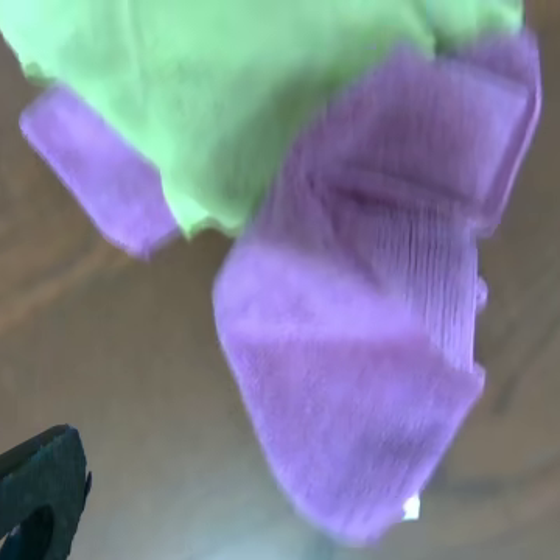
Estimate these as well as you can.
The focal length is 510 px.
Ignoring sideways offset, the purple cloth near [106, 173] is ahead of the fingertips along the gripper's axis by 19.6 centimeters.
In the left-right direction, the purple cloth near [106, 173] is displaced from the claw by 11.7 centimeters to the left.
